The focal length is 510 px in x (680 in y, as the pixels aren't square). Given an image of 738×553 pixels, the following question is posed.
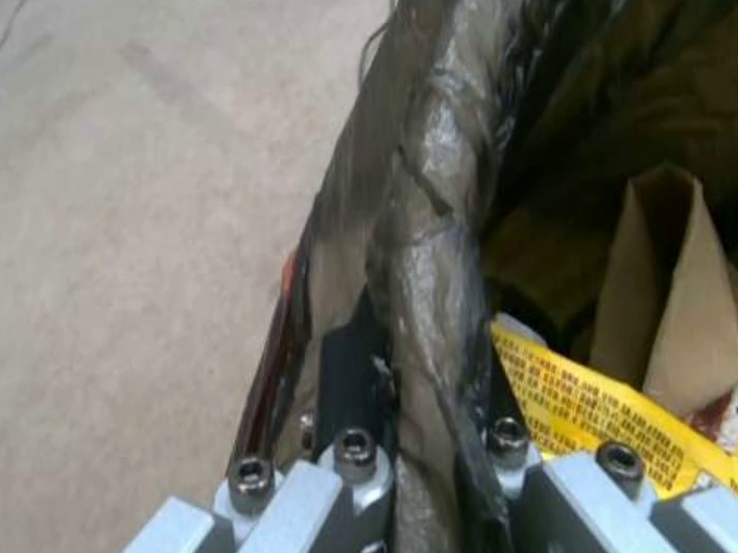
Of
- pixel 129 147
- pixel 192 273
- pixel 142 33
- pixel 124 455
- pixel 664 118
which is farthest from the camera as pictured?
pixel 142 33

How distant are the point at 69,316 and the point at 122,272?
0.086 m

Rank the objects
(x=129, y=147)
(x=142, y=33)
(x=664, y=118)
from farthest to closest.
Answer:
(x=142, y=33) > (x=129, y=147) > (x=664, y=118)

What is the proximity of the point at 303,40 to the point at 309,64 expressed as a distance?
0.070m

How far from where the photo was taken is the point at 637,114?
239 millimetres

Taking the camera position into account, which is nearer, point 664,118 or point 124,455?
point 664,118

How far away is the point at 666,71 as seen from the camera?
0.228 m

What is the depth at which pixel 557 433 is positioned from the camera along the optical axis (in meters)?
0.212

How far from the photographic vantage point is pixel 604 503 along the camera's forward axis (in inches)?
3.33

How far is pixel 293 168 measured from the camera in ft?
2.647

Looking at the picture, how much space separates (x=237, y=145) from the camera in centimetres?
85.9

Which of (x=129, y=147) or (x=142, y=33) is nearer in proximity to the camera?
(x=129, y=147)

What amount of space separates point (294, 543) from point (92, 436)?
620 millimetres

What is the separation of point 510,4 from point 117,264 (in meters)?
0.733

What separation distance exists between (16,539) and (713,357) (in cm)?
65.0

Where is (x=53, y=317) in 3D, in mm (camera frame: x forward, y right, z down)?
(703, -449, 44)

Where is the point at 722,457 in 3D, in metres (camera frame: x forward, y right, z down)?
(0.217, 0.144, 0.056)

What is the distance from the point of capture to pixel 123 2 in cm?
120.6

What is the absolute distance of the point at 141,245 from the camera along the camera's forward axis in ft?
2.492

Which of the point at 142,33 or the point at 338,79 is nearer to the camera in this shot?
the point at 338,79

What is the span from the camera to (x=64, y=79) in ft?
3.456

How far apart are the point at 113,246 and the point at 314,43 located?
46.9 cm

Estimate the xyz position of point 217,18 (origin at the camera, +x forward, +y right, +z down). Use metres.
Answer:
(1.100, -0.320, -0.409)
